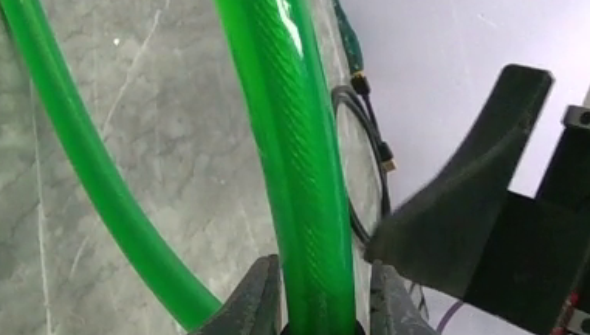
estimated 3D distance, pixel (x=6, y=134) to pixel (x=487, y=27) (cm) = 54.0
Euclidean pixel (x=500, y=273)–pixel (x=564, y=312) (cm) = 2.7
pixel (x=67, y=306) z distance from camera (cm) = 23.7
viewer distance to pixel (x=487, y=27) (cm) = 66.6
